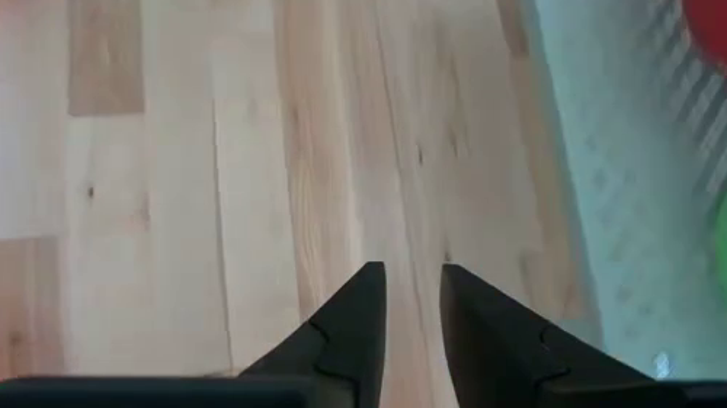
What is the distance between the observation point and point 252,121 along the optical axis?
1.047 feet

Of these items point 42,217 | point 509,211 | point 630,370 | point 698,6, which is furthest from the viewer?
point 509,211

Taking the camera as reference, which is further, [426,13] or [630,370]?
[426,13]

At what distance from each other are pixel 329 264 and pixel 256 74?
0.140m

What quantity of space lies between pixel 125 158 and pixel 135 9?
0.106 m

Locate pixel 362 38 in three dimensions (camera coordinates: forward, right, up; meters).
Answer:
(0.345, 0.000, 0.121)

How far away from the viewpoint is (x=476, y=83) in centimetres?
35.3

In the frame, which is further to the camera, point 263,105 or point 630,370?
point 263,105

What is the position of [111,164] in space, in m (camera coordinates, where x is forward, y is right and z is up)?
(0.298, -0.160, 0.025)

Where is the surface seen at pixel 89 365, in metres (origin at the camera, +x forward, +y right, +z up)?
(0.275, -0.160, -0.094)

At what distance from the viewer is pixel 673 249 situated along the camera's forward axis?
0.199 metres

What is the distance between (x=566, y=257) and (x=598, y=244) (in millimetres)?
154

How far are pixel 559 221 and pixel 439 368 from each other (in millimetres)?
137

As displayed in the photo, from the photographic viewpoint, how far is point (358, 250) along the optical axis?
314 mm

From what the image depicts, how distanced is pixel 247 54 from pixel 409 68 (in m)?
0.115

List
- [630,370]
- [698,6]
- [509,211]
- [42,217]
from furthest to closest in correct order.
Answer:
[509,211]
[42,217]
[698,6]
[630,370]

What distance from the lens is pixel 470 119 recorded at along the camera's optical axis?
1.137 ft

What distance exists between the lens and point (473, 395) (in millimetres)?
83

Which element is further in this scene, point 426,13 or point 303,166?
point 426,13

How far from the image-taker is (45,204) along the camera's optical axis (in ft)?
0.944

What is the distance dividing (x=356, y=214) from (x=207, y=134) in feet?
0.369

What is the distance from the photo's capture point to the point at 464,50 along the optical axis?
35.7cm

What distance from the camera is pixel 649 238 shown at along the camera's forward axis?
0.198 m
